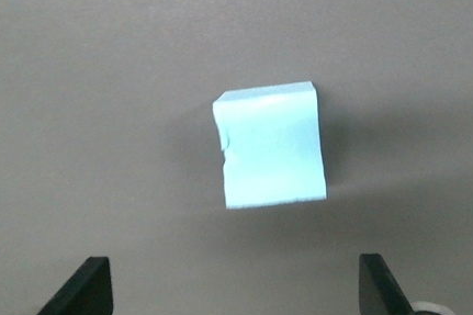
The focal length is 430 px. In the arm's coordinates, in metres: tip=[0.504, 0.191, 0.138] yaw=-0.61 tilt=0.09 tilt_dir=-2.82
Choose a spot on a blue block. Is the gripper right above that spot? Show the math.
Blue block: pixel (268, 123)
Where the gripper would land: (258, 180)
Offset right in the image ≈ 0.010 m
Offset up in the image ≈ 0.051 m
Image right, in the arm's axes = (cos(yaw), sin(yaw)) = (cos(-0.61), sin(-0.61)) = (0.820, -0.573)
Image up, in the arm's axes = (-sin(yaw), cos(yaw)) = (0.573, 0.820)
Move = offset right · image right + offset up · image up = 0.010 · (0.820, -0.573) + 0.051 · (0.573, 0.820) = (0.037, 0.036) m
Goal = tip + move = (0.504, 0.191) + (0.037, 0.036) = (0.541, 0.227) m
Length of the move = √(0.037² + 0.036²) = 0.052 m
Lined up (within 0.02 m)? 0.052 ≥ 0.02, so no
